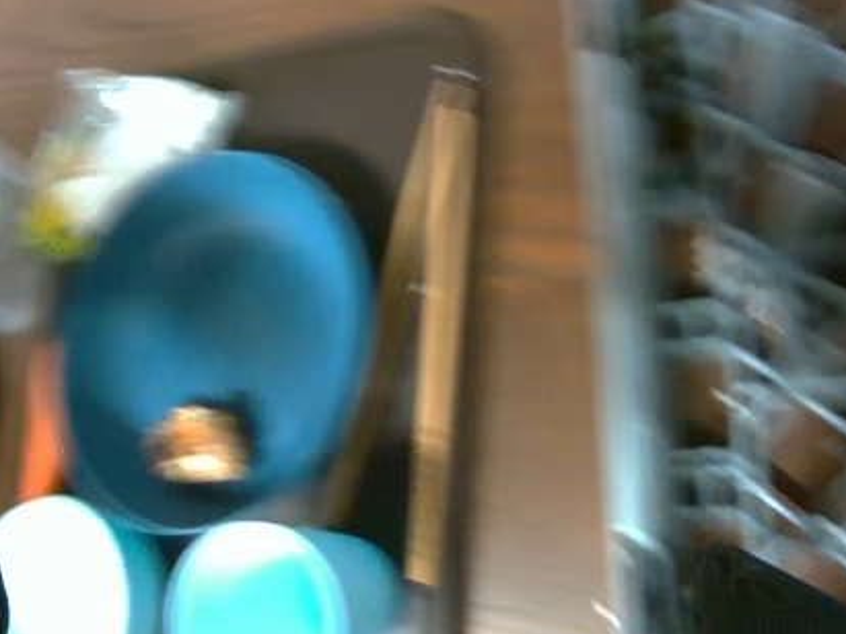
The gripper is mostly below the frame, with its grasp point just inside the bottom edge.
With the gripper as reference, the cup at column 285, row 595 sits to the left.
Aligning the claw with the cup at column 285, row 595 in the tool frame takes 0.033 m left and 0.156 m down.
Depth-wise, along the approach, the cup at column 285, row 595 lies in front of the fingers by 0.163 m.
